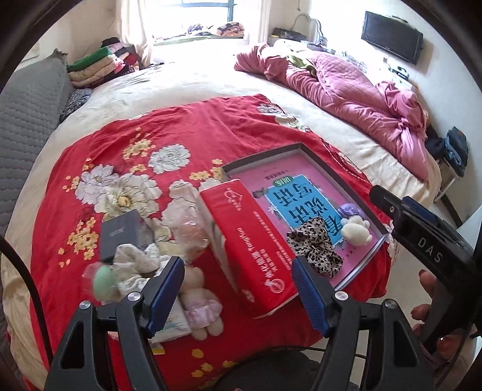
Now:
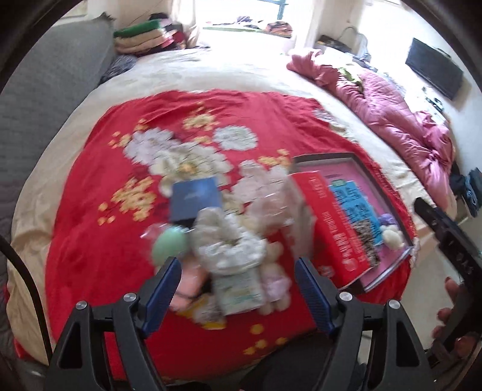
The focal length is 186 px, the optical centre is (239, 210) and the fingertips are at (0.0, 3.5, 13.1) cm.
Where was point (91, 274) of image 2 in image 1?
[59, 313]
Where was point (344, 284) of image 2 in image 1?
[270, 310]
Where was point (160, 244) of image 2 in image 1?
[96, 282]
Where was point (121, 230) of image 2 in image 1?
[75, 270]
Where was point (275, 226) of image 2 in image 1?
[193, 249]
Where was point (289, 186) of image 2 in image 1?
[201, 204]
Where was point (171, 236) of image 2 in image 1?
[102, 274]
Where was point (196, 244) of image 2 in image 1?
[116, 280]
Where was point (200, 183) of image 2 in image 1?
[123, 218]
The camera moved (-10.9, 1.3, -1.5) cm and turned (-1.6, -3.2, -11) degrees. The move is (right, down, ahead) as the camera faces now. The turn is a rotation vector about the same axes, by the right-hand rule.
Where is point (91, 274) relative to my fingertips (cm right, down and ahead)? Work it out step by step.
Same point in image 1: (59, 313)
Lens distortion: too large to triangulate
Estimated depth ≈ 21.6 cm
Right of the camera ≈ -23.9 cm
Down from the camera ≈ 10.3 cm
Offset = (right, down, depth) - fingertips = (-23.9, 10.3, 21.6) - (0.0, 3.5, 13.1) = (-23.9, 6.8, 8.5) cm
Between the fingers? no
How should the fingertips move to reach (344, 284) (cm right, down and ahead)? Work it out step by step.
Same point in image 1: (270, 310)
Lens distortion: too large to triangulate
Estimated depth ≈ 18.8 cm
Right of the camera ≈ 13.0 cm
Down from the camera ≈ 9.2 cm
Offset = (right, down, depth) - fingertips = (13.0, 9.2, 18.8) - (0.0, 3.5, 13.1) = (13.0, 5.7, 5.7) cm
Between the fingers? no
